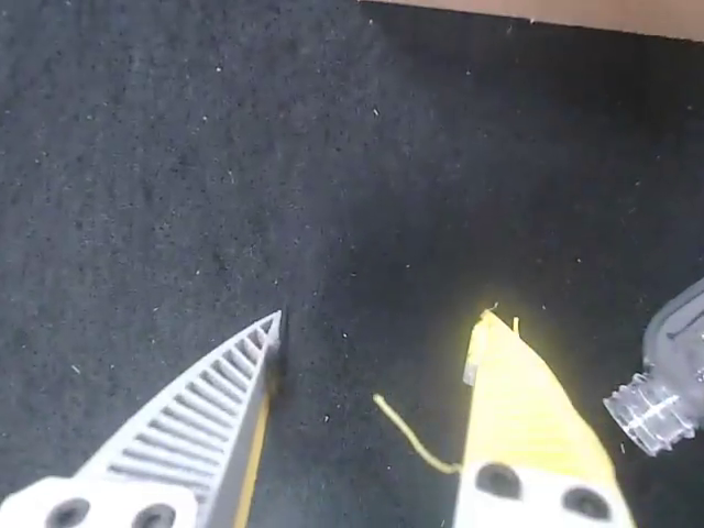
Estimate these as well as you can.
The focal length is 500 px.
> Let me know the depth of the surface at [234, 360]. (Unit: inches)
4.3
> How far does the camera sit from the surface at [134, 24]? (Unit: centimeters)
15.1
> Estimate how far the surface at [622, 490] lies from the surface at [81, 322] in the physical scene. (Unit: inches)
7.0
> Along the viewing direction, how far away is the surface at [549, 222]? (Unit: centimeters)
15.3
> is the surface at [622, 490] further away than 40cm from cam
no
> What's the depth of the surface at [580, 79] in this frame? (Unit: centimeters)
15.0
